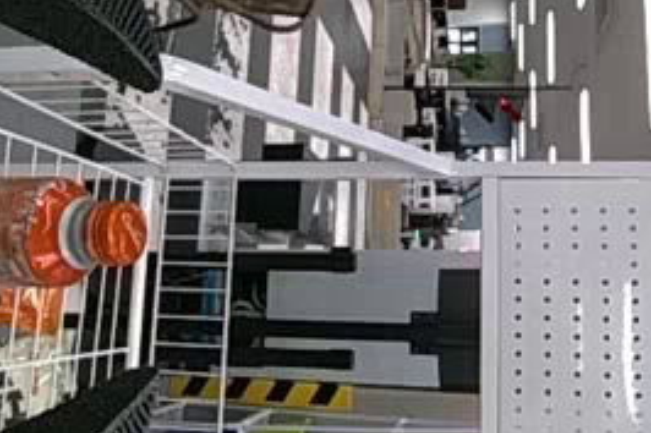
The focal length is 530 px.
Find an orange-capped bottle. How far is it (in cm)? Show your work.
Position in the image: (23, 231)
Edge pixels: (39, 179), (39, 284)
Apparent size = 284 - 179 = 105 px
True size ≈ 6.0 cm
Distance from the camera = focal length · true size / apparent size = 530 · 6.0 / 105 = 30.3 cm
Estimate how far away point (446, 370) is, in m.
1.44
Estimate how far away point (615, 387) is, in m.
0.45
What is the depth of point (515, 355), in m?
0.47
